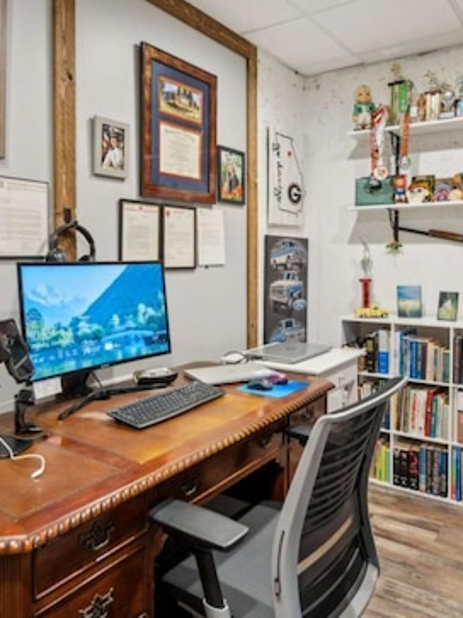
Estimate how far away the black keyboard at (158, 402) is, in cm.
166.2
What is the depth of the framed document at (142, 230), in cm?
228.3
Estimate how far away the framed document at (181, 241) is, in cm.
251.2
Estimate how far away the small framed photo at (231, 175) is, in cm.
287.7
